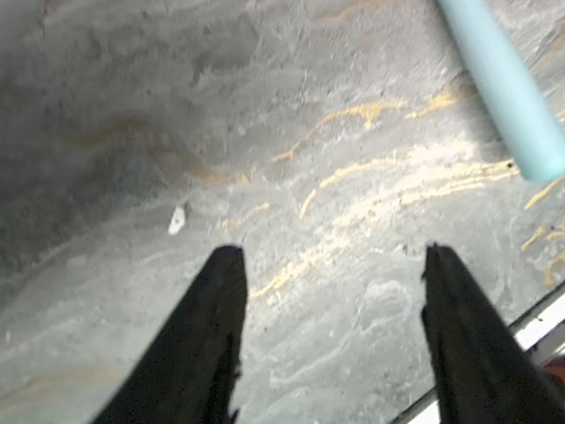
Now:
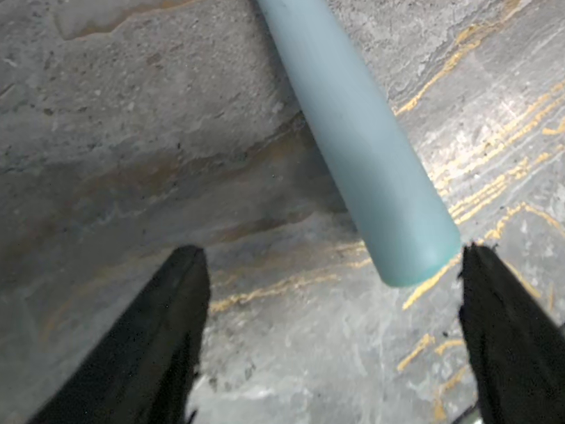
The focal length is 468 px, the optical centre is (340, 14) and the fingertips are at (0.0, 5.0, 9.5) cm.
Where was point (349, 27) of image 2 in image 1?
[493, 18]
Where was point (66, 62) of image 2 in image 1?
[311, 35]
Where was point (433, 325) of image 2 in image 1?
[545, 221]
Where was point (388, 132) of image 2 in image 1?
[528, 84]
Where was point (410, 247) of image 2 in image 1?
[543, 157]
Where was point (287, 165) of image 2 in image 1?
[450, 109]
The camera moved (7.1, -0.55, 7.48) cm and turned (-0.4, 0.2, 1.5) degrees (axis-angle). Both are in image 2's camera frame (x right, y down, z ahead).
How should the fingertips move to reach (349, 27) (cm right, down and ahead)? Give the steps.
In image 1: (493, 18)
Lens distortion: small
With the camera's turn undone = (493, 18) rotated by (0.4, -0.2, -1.5) degrees = (491, 11)
Disparity in x = 491 − 349 = 142 px
Pixels from centre = 491 − 340 = 151 px
Depth = (focal length × move right − pixels from centre × move ahead) / disparity = (468 × 7.1 − 151 × 7.48) / 142 = (3322.8 − 1129.48) / 142 = 2193.32 / 142 = 15.4 cm
Right of the camera = (x − centre x) × depth / focal length = (349 − 340) × 15.4 / 468 = 0.3 cm
Down from the camera = (y − centre y) × depth / focal length = (27 − 14) × 15.4 / 468 = 0.4 cm
Offset = (right, down, depth) − fingertips = (0.3, 0.4, 15.4) − (0.0, 5.0, 9.5) = (0.3, -4.6, 5.9) cm
If I closed now, would that point be between the fingertips? no
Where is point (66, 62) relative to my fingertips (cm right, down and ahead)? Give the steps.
In image 1: (311, 35)
Lens distortion: small
With the camera's turn undone = (311, 35) rotated by (0.4, -0.2, -1.5) degrees = (310, 33)
Disparity in x = 310 − 66 = 244 px
Pixels from centre = 310 − 340 = -30 px
Depth = (focal length × move right − pixels from centre × move ahead) / disparity = (468 × 7.1 − (-30) × 7.48) / 244 = (3322.8 − (-224.4)) / 244 = 3547.2 / 244 = 14.5 cm
Right of the camera = (x − centre x) × depth / focal length = (66 − 340) × 14.5 / 468 = -8.5 cm
Down from the camera = (y − centre y) × depth / focal length = (62 − 14) × 14.5 / 468 = 1.5 cm
Offset = (right, down, depth) − fingertips = (-8.5, 1.5, 14.5) − (0.0, 5.0, 9.5) = (-8.5, -3.5, 5.0) cm
If I closed now, would that point be between the fingertips? no
